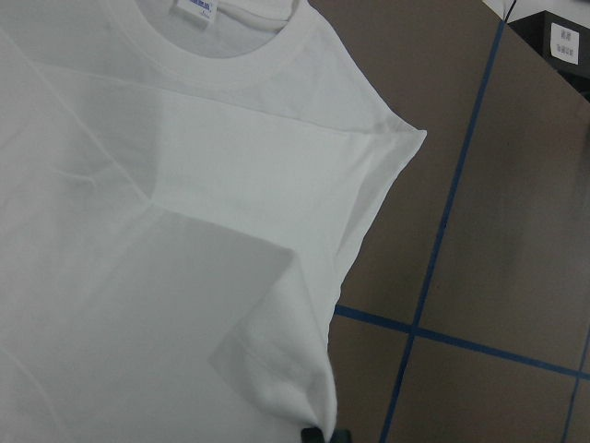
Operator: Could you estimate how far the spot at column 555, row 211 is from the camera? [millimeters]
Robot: 628 millimeters.
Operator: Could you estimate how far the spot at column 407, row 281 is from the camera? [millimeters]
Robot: 491 millimeters.
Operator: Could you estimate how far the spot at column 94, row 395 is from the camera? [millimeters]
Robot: 313 millimeters.
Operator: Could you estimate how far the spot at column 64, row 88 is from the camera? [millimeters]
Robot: 304 millimeters.
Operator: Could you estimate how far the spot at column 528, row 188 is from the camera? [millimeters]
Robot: 590 millimeters.
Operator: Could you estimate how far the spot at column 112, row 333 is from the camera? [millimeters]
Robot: 317 millimeters.
